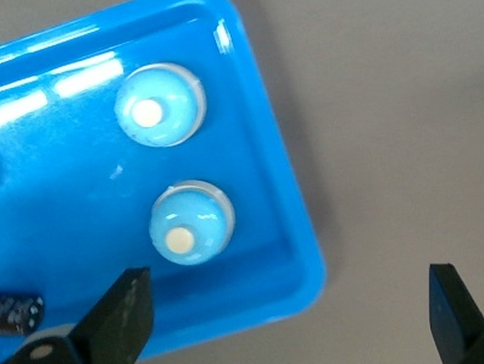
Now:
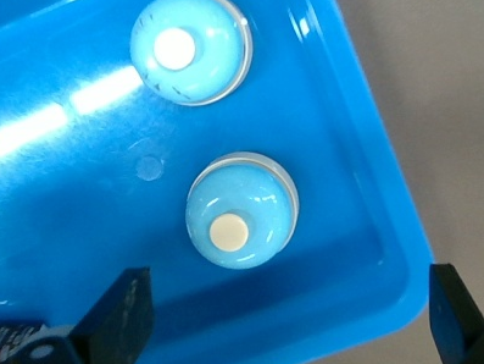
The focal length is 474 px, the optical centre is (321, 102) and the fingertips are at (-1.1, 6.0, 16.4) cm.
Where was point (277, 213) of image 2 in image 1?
[216, 226]
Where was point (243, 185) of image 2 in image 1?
[191, 206]
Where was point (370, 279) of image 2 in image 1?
[278, 275]
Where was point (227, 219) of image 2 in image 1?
[178, 230]
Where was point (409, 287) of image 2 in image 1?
[304, 283]
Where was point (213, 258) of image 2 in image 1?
[169, 257]
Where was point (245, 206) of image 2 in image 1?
[192, 222]
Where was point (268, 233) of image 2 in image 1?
[209, 241]
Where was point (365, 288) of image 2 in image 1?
[276, 282]
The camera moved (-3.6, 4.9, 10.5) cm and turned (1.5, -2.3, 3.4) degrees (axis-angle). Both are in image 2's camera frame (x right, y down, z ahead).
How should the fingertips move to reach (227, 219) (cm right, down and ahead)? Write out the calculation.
In image 1: (178, 230)
Lens distortion: small
With the camera's turn undone = (178, 230) rotated by (-1.5, 2.3, -3.4) degrees = (206, 250)
Parallax in y = 250 - 219 = 31 px
Pixels from centre = 250 - 102 = 148 px
Depth = (focal length * move down - pixels from centre * move ahead) / parallax = (474 * 4.9 - 148 * 10.5) / 31 = (2322.6 - 1554) / 31 = 768.6 / 31 = 24.8 cm
Right of the camera = (x - centre x) * depth / focal length = (227 - 321) * 24.8 / 474 = -4.9 cm
Down from the camera = (y - centre y) * depth / focal length = (219 - 102) * 24.8 / 474 = 6.1 cm
From the fingertips = (right, down, depth) - fingertips = (-4.9, 6.1, 24.8) - (-1.1, 6.0, 16.4) = (-3.8, 0.1, 8.4) cm
Between the fingers? no
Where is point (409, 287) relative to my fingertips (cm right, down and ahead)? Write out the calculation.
In image 1: (304, 283)
Lens distortion: small
With the camera's turn undone = (304, 283) rotated by (-1.5, 2.3, -3.4) degrees = (334, 297)
Parallax in x = 334 - 409 = -75 px
Pixels from centre = 334 - 321 = 13 px
Depth = (focal length * move right - pixels from centre * move ahead) / parallax = (474 * (-3.6) - 13 * 10.5) / (-75) = (-1706.4 - 136.5) / (-75) = -1842.9 / (-75) = 24.6 cm
Right of the camera = (x - centre x) * depth / focal length = (409 - 321) * 24.6 / 474 = 4.6 cm
Down from the camera = (y - centre y) * depth / focal length = (287 - 102) * 24.6 / 474 = 9.6 cm
From the fingertips = (right, down, depth) - fingertips = (4.6, 9.6, 24.6) - (-1.1, 6.0, 16.4) = (5.7, 3.6, 8.2) cm
Between the fingers? no
